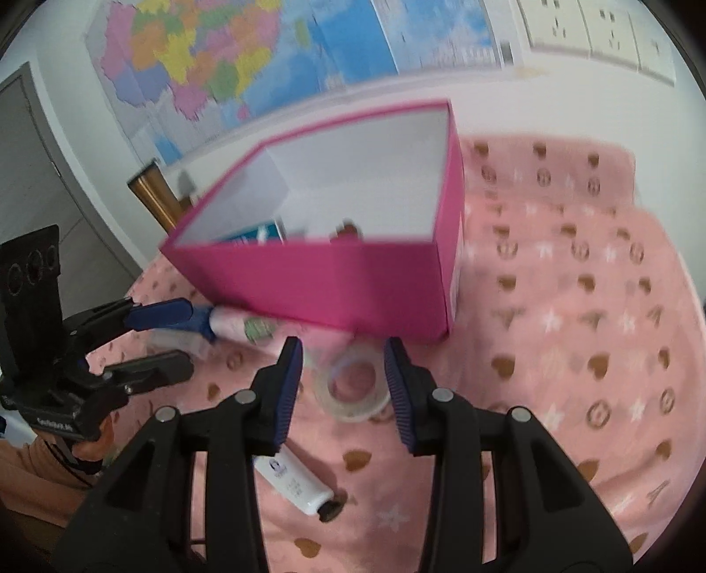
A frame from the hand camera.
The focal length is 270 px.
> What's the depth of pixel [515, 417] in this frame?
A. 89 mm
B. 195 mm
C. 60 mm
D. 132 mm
C
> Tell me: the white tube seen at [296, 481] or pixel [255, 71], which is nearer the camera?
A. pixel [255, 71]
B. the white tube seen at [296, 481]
B
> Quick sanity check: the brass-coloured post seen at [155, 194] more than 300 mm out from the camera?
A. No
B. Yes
B
